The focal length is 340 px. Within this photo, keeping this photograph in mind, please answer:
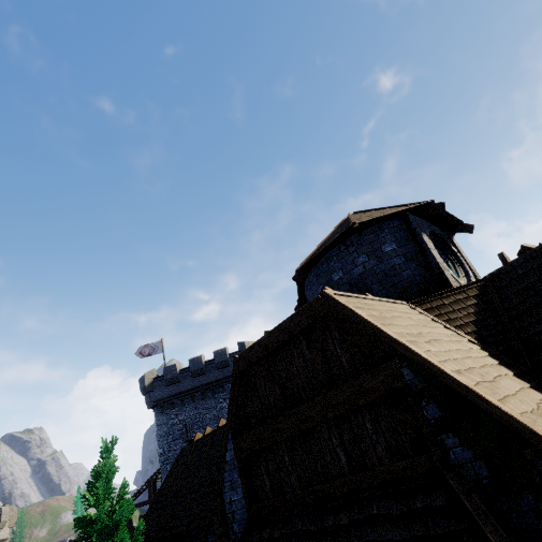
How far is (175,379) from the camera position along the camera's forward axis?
3391 centimetres

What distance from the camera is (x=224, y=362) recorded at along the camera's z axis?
112ft

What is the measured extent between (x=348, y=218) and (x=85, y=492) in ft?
46.3

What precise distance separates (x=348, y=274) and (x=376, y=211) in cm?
295

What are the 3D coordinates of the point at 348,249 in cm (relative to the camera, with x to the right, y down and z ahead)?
(232, -63, 1007)

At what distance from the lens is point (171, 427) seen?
32.6m

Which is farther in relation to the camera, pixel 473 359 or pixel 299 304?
pixel 299 304

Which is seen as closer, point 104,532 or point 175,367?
point 104,532

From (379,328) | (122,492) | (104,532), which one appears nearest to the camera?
(379,328)

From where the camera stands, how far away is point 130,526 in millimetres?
33324

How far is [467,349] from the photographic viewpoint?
616cm

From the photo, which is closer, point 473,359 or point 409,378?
point 409,378

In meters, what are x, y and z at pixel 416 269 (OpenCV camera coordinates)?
(3.97, -0.02, 9.07)

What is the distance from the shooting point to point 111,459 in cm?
1424

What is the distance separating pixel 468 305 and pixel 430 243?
7.82 ft

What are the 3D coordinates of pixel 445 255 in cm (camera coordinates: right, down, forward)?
(580, -49, 1100)

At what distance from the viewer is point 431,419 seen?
14.6 ft

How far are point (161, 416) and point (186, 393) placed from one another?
3043mm

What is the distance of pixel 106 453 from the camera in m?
14.4

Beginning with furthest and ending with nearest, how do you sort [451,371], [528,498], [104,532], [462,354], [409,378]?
[104,532]
[462,354]
[409,378]
[451,371]
[528,498]

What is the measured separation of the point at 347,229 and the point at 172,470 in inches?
594

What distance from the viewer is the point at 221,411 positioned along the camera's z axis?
3281 centimetres

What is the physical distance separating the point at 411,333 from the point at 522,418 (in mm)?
2145
